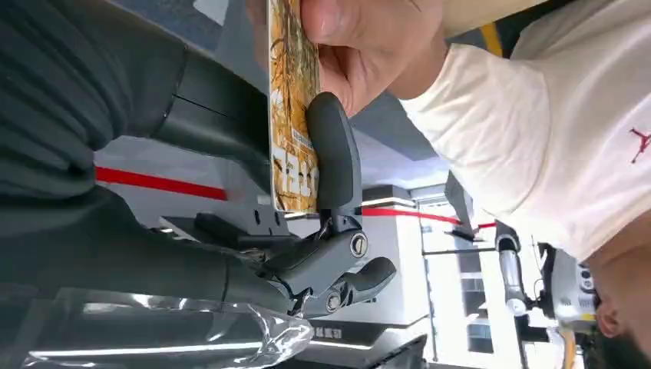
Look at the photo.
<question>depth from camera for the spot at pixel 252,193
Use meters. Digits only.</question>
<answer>1.163</answer>
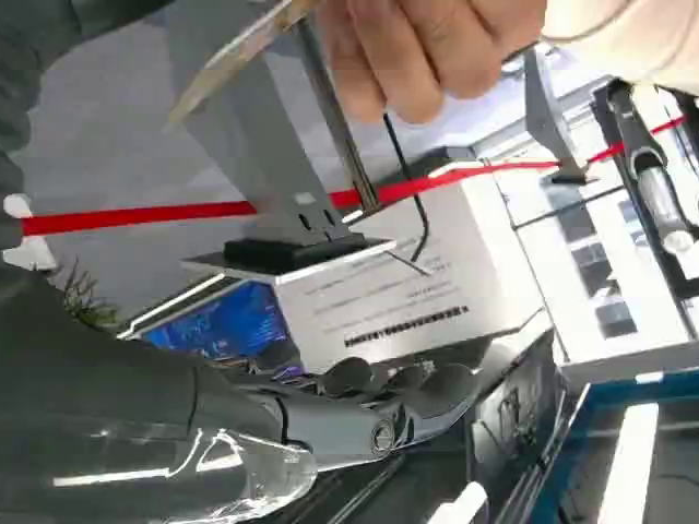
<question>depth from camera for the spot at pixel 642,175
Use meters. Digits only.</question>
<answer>1.673</answer>
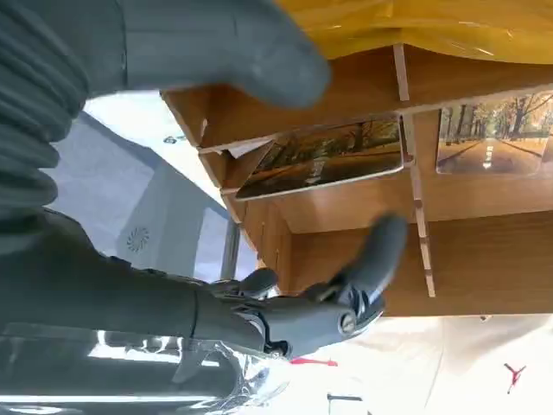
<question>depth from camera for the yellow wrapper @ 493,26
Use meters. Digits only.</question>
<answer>0.123</answer>
